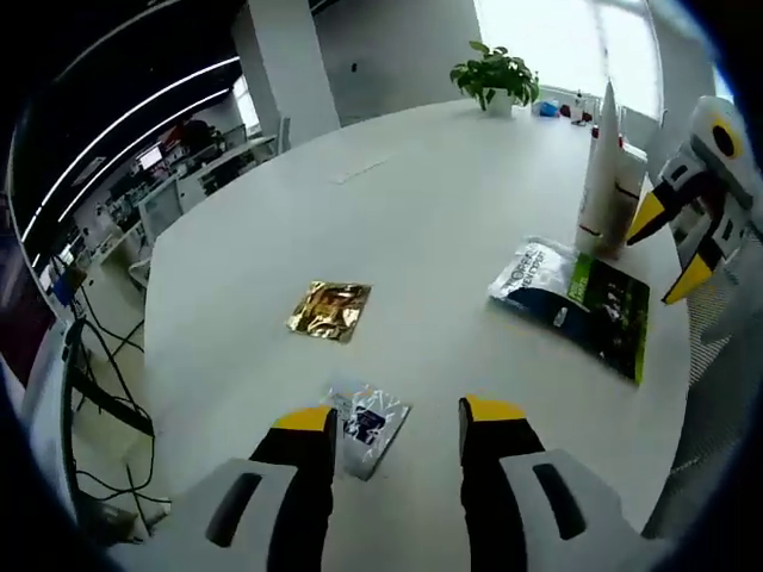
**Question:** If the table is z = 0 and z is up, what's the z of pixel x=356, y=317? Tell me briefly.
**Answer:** Relative to the table, the height of pixel x=356, y=317 is 0.0cm.

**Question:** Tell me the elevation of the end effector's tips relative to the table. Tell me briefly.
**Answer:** The fingertips are 4.3cm off the table.

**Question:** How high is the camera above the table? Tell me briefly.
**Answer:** The lens's height over the table is 16.5cm.

